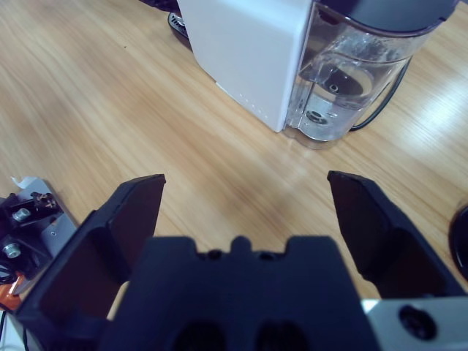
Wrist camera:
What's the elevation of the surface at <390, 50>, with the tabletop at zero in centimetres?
15.5 cm
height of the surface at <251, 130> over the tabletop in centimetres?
0.0 cm
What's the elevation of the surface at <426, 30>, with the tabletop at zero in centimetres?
16.4 cm
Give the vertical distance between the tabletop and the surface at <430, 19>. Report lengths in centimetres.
16.4 cm
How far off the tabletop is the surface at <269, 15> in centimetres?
14.5 cm
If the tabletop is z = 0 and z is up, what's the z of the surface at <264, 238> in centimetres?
0.0 cm
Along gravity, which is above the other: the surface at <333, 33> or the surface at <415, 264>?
the surface at <415, 264>
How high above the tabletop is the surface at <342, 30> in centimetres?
15.8 cm
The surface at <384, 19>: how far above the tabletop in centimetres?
16.7 cm
